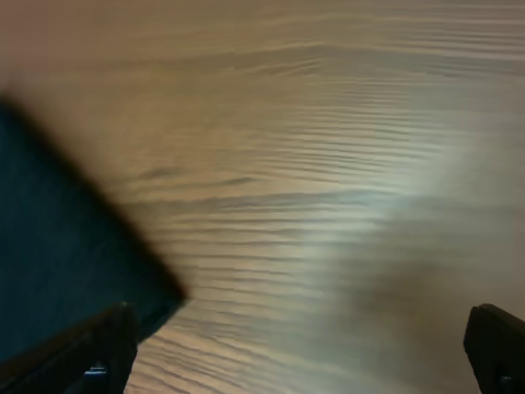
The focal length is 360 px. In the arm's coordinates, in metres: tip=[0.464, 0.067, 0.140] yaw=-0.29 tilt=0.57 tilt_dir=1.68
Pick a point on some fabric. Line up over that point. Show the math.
Fabric: pixel (53, 262)
Going straight down, the gripper lands at: (356, 267)
Gap right in the picture ≈ -0.234 m
Gap up in the picture ≈ -0.002 m
Picture right, in the arm's axes = (cos(yaw), sin(yaw)) = (cos(-0.29), sin(-0.29)) = (0.958, -0.286)
Picture up, in the arm's axes = (-sin(yaw), cos(yaw)) = (0.286, 0.958)
Move = gap right × picture right + gap up × picture up = -0.234 × (0.958, -0.286) + (-0.002) × (0.286, 0.958) = (-0.225, 0.065) m
Goal = tip + move = (0.464, 0.067) + (-0.225, 0.065) = (0.239, 0.132) m
Length of the move = √((-0.225)² + 0.065²) = 0.234 m
Lined up to begin with (within 0.02 m)? 0.234 ≥ 0.02, so no
